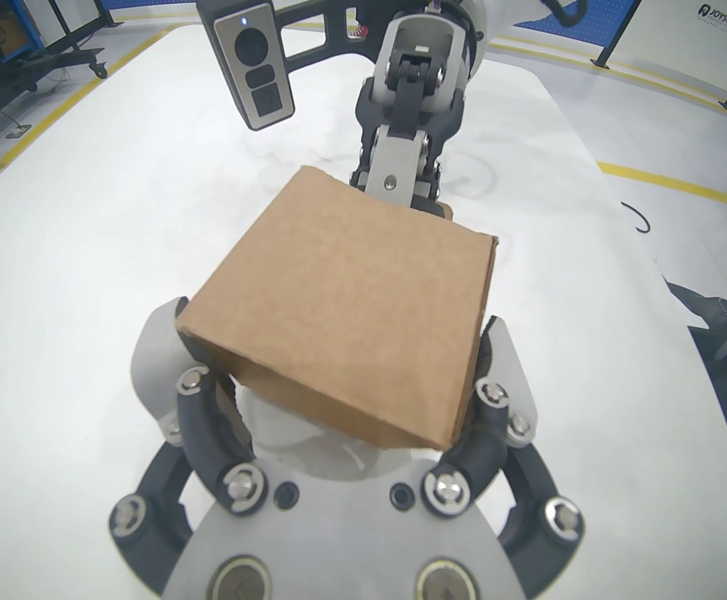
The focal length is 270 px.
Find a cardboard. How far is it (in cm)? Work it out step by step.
Pixel: (347, 307)
Endpoints: (223, 260), (475, 357)
Size in the image = sqrt((475 - 223)**2 + (357 - 260)**2) = 270 px
Real size ~ 8.9 cm
Depth = focal length * real size / size in the image = 270 * 8.9 / 270 = 8.9 cm
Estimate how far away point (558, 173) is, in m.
0.271
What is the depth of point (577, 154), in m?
0.295
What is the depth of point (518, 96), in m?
0.357
